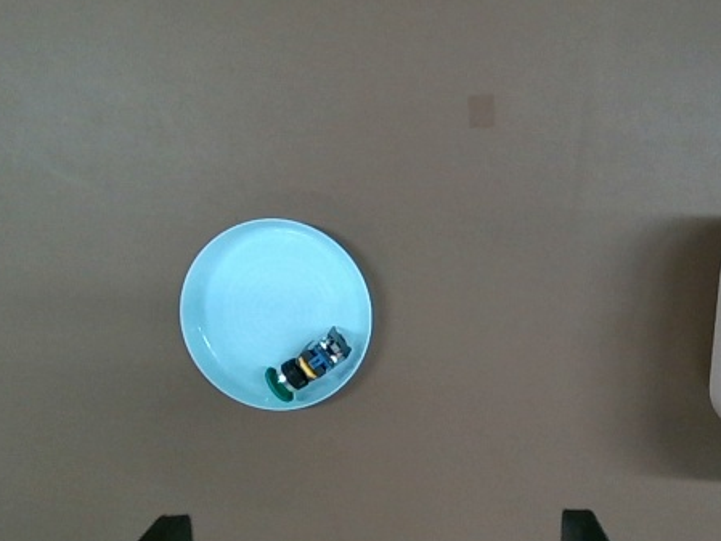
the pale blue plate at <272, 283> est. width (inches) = 7.2
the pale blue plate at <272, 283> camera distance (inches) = 23.8
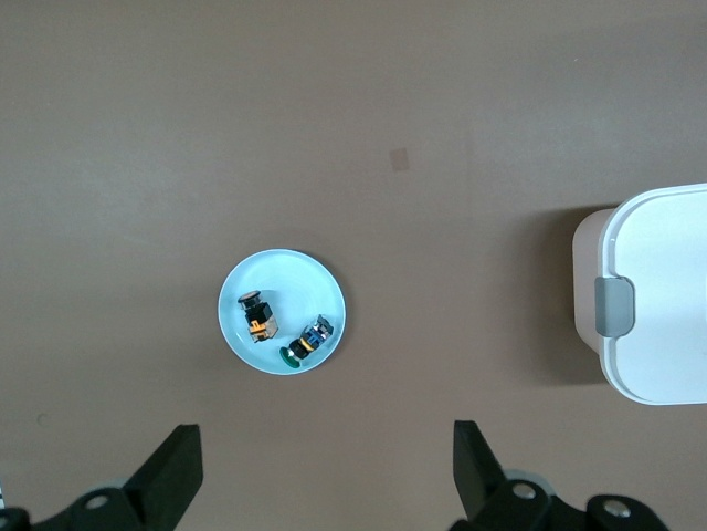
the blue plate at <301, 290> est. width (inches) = 7.2
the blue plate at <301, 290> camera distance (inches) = 24.7
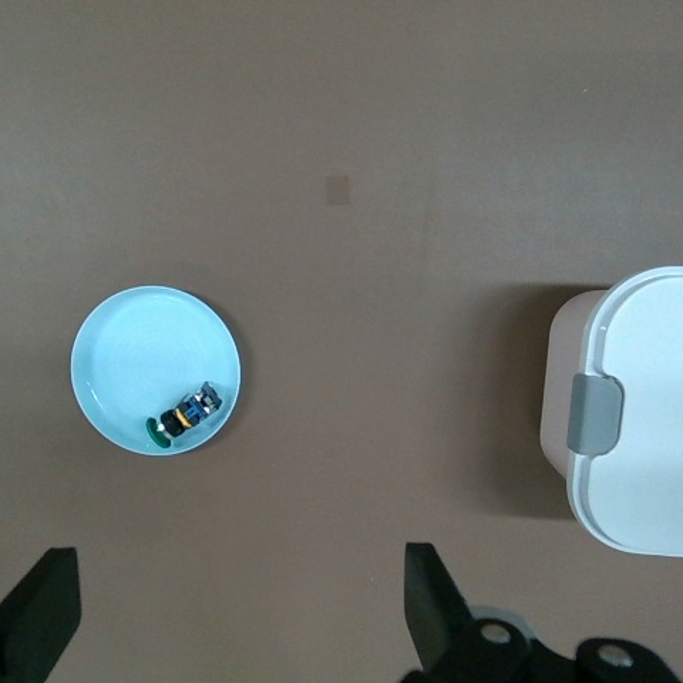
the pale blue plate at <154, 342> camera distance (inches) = 23.8
